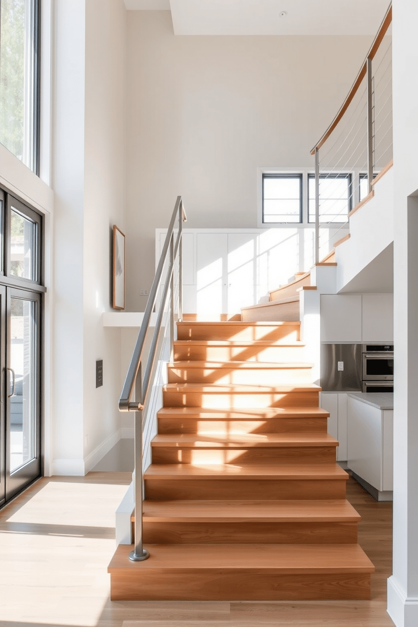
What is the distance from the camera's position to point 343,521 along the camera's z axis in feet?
8.53

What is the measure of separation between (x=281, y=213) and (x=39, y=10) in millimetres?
3824

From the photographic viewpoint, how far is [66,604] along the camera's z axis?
7.66 ft

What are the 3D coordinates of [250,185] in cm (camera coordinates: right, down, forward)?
(59, -180, 692)

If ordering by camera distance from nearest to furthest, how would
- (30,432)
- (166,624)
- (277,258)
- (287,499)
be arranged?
(166,624)
(287,499)
(30,432)
(277,258)

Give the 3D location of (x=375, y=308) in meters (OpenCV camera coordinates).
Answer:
(1.45, -0.04, 4.31)

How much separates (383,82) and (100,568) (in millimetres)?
6963

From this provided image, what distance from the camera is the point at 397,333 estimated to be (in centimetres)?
233

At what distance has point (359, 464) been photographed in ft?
13.3

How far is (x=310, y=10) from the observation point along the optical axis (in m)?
6.54

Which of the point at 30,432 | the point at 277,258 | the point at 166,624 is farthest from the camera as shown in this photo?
the point at 277,258

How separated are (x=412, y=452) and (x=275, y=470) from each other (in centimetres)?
94

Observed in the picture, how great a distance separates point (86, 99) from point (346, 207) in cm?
394

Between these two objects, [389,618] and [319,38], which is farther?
[319,38]

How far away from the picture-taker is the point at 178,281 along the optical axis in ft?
14.9

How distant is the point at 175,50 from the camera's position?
6965 mm

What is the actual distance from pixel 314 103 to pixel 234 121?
116cm

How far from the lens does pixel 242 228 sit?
6824 millimetres

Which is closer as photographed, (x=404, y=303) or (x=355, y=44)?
(x=404, y=303)

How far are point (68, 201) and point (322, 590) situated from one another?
371 centimetres

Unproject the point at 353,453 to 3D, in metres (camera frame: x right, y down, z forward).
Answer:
(1.22, 1.18, 4.18)

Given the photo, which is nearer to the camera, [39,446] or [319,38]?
[39,446]

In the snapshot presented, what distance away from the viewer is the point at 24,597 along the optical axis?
2400mm
